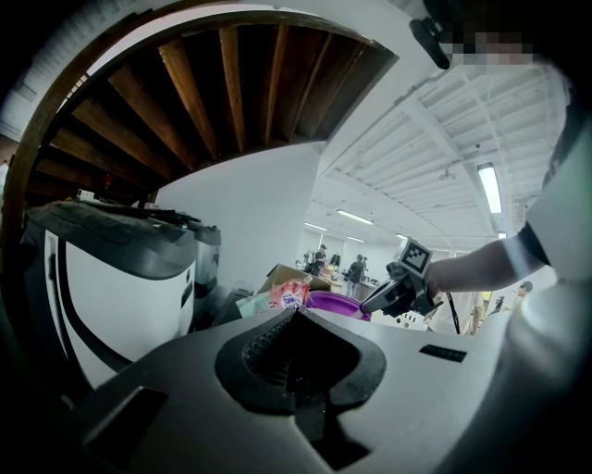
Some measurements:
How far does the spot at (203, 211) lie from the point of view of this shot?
approximately 131 cm
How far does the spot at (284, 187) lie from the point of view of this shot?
approximately 153 cm
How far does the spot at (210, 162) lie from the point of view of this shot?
approximately 126 cm
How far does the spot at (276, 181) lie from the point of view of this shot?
approximately 150 cm
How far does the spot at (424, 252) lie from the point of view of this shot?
approximately 23 cm
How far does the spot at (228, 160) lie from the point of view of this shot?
approximately 133 cm
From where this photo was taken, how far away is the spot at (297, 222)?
approximately 161 cm
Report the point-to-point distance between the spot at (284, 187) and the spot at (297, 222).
approximately 43 cm
